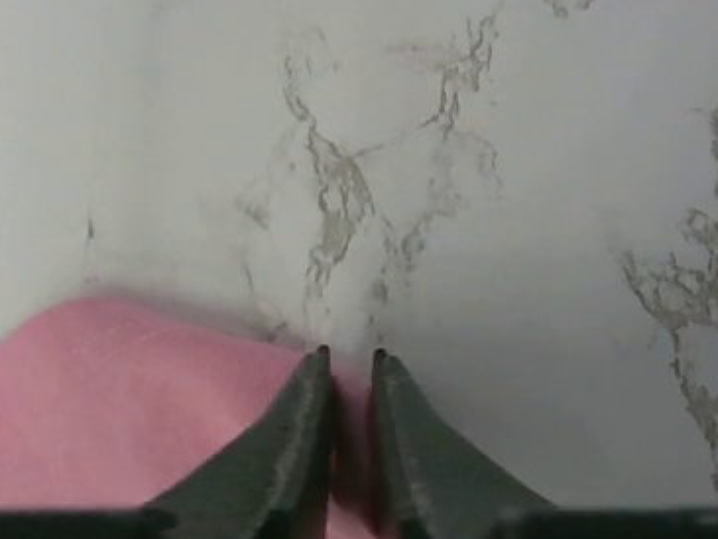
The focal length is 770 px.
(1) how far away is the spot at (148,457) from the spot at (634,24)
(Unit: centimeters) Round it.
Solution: 14
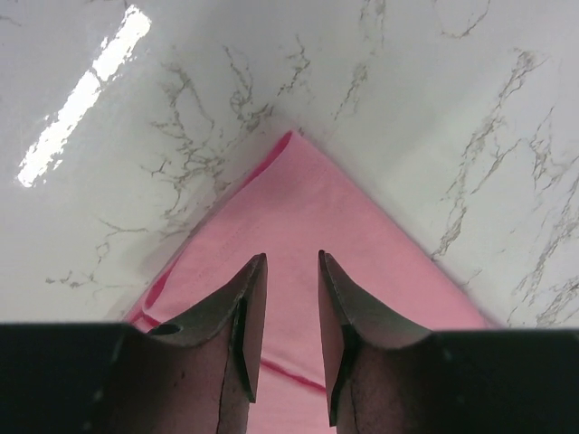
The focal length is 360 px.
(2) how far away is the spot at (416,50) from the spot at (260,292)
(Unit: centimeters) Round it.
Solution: 12
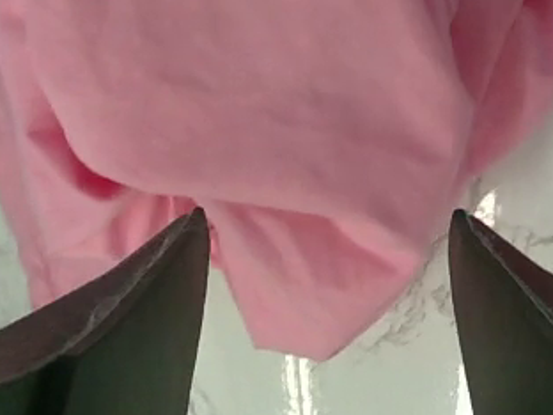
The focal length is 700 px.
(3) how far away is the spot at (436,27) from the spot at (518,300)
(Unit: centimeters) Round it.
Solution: 11
